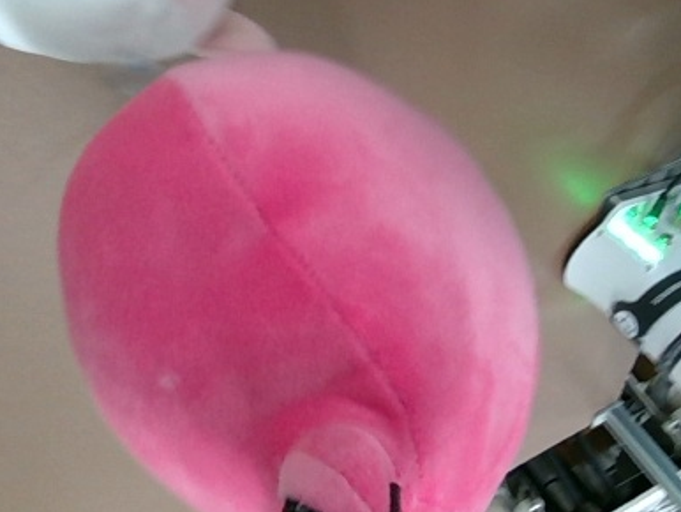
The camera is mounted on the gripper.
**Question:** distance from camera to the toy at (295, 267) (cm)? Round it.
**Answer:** about 16 cm

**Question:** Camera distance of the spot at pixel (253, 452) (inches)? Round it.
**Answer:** about 6 in

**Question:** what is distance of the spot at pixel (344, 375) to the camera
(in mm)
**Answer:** about 159 mm

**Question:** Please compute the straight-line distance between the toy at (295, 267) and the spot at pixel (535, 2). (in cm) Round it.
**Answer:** about 50 cm

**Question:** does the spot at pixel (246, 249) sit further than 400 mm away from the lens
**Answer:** no

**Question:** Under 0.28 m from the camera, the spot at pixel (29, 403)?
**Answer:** no

